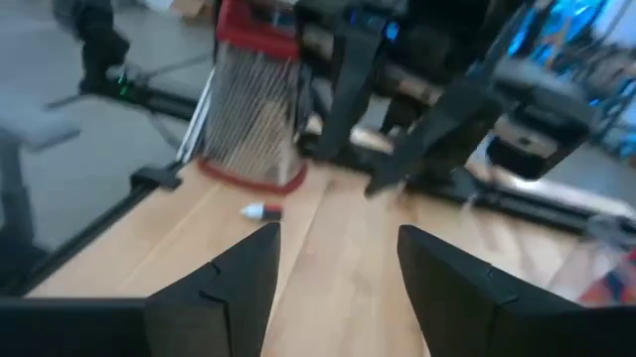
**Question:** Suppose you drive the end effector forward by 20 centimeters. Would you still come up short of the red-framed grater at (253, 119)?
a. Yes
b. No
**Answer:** a.

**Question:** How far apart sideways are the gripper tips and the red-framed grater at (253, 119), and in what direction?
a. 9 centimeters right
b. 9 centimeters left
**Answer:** b.

